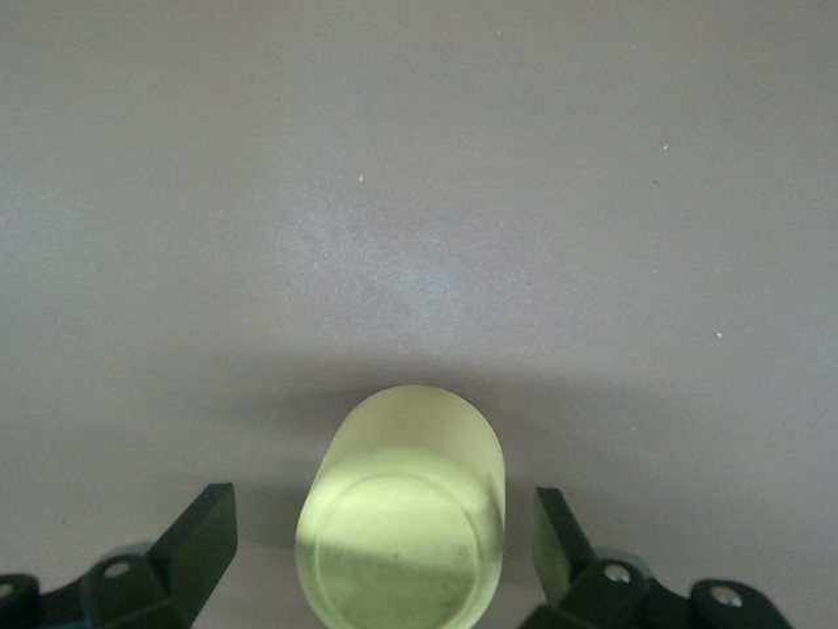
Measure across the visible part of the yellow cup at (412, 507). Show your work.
Actual size ~ 5.6 cm
Opposite edges: (304, 507), (504, 507)
Apparent size = 504 - 304 = 200 px
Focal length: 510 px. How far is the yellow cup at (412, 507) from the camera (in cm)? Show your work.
Distance = focal length * actual size / apparent size = 510 * 5.6 / 200 = 14.3 cm
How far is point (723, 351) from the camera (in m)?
0.210
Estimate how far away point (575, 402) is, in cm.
21.2
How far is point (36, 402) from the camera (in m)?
0.221
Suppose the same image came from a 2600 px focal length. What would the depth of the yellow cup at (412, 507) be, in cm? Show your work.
Distance = focal length * actual size / apparent size = 2600 * 5.6 / 200 = 72.8 cm
